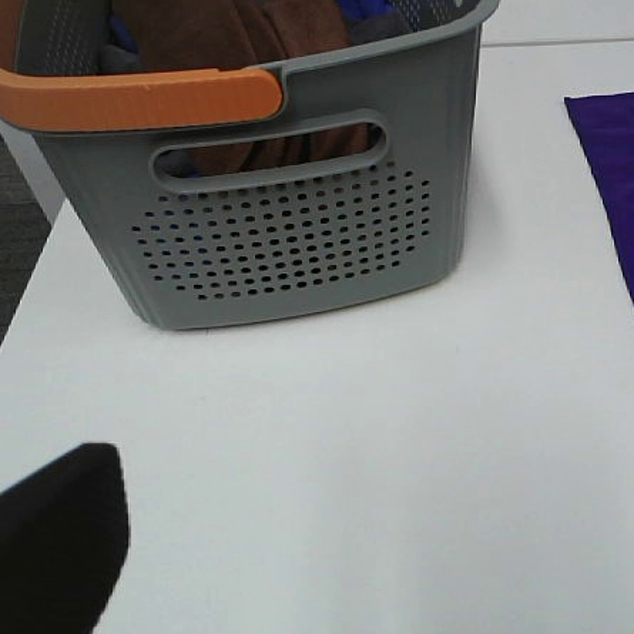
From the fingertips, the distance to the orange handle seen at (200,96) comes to 23.7 centimetres.
